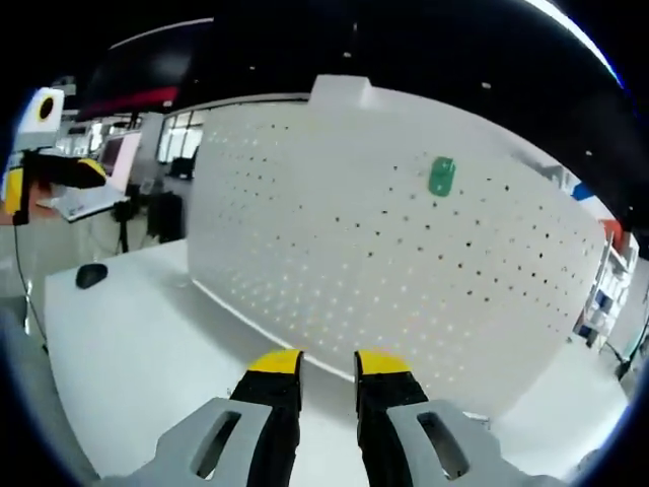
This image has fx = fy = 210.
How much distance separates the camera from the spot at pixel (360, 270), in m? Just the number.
0.256
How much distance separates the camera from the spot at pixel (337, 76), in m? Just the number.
2.156
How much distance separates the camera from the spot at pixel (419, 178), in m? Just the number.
0.208
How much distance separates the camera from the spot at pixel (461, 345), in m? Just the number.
0.220
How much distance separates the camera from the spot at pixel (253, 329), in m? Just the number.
0.349
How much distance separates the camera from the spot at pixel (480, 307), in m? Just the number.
0.204
